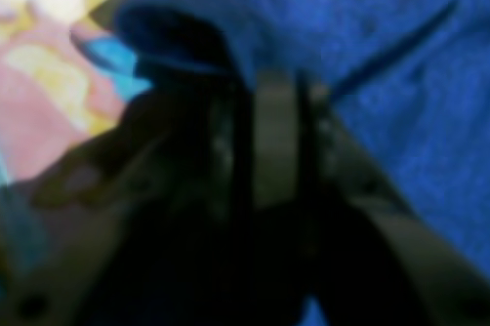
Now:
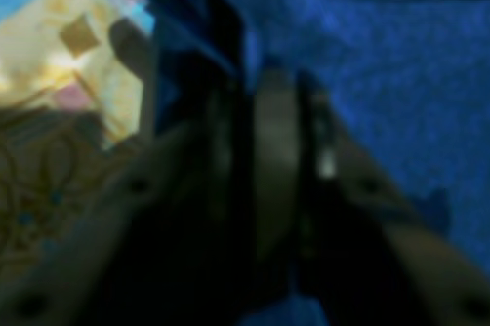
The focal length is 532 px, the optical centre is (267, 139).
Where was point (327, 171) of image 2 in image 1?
on the gripper
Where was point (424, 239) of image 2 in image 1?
on the gripper
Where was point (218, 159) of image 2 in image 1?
on the gripper
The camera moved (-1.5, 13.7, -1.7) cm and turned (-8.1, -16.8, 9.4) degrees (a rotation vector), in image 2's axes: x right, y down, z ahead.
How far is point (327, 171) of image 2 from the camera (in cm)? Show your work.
Match in image 1: it moves with the camera, so can't triangulate
Estimated depth ≈ 9.0 cm
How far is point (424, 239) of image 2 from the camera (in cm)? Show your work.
Match in image 1: it moves with the camera, so can't triangulate
Estimated depth ≈ 7.6 cm
